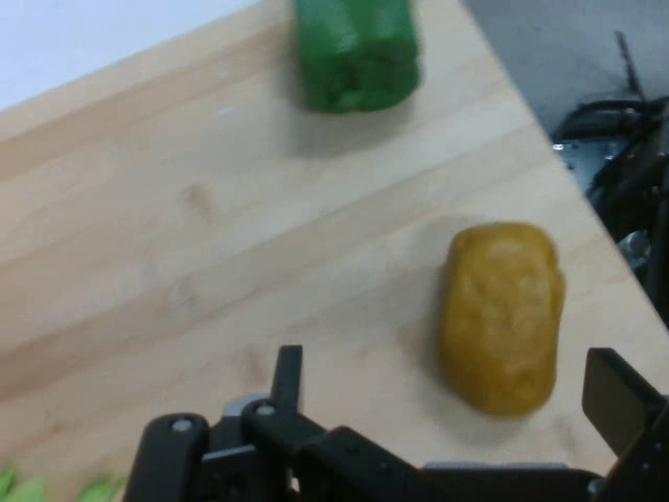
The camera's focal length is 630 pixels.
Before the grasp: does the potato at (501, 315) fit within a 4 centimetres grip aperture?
no
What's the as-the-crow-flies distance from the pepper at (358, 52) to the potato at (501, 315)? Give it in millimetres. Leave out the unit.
140
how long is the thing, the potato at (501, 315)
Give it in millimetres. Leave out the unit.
90
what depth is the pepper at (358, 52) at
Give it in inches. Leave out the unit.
12.0
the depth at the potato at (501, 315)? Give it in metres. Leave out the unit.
0.281
